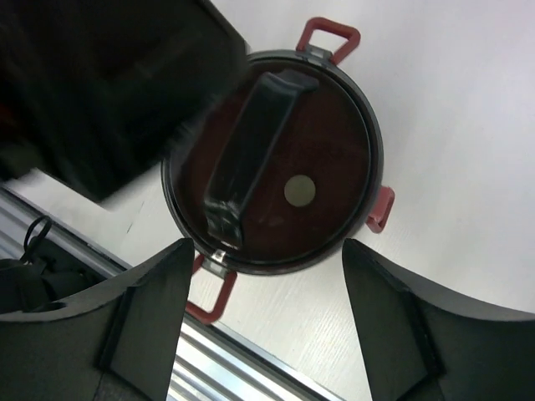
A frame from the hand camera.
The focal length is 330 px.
Euclidean distance to the dark round top lid from fingertips: 7.2 centimeters.
